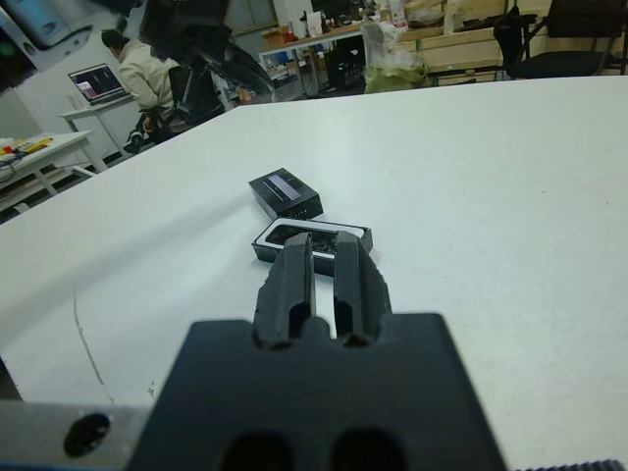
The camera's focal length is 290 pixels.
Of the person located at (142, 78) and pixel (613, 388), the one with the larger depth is the person located at (142, 78).
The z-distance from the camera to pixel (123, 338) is 0.248 meters.
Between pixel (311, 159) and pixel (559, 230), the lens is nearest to pixel (559, 230).
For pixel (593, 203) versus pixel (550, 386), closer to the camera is pixel (550, 386).
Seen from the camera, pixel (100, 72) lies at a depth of 2.351 meters.
